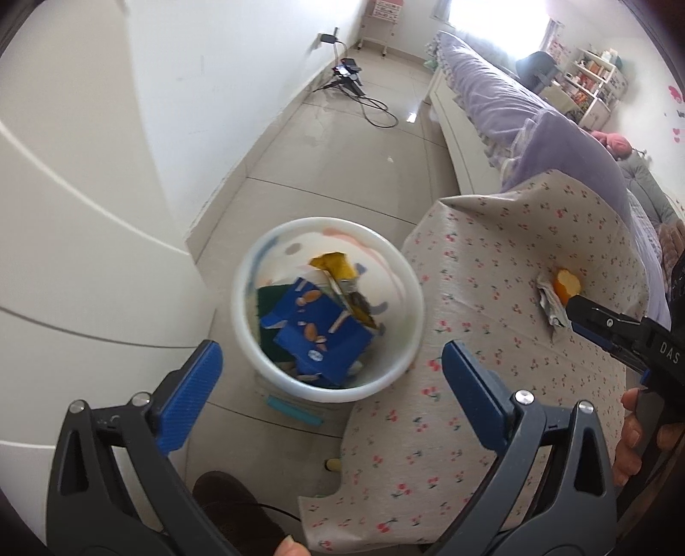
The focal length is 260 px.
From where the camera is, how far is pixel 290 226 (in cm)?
26.7

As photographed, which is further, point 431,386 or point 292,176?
point 292,176

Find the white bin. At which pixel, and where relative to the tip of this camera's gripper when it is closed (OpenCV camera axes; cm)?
(411,342), offset (7.7, 3.6, 10.7)

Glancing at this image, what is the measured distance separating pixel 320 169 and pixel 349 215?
20.5 centimetres

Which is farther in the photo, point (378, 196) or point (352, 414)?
point (378, 196)

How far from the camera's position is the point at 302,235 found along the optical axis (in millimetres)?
288

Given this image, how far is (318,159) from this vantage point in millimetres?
823

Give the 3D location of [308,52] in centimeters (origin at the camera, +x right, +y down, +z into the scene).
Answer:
(-9.6, -87.8, 79.9)

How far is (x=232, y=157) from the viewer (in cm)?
59.6

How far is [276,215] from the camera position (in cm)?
67.1

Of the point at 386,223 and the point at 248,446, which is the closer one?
the point at 248,446

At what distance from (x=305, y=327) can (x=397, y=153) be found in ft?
2.968

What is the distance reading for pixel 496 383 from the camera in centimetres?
7.0

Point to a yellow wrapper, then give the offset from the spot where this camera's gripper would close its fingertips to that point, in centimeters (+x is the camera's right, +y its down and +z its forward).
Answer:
(338, 267), offset (0.8, -3.6, 13.8)

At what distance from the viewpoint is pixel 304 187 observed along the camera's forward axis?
74.2 centimetres

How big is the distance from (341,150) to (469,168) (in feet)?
1.495

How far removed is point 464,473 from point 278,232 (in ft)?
0.994

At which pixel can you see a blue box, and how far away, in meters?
[319,332], 0.260 meters

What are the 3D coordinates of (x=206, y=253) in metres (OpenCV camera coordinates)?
(-0.295, -0.036, 0.574)

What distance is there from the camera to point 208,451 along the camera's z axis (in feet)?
1.208
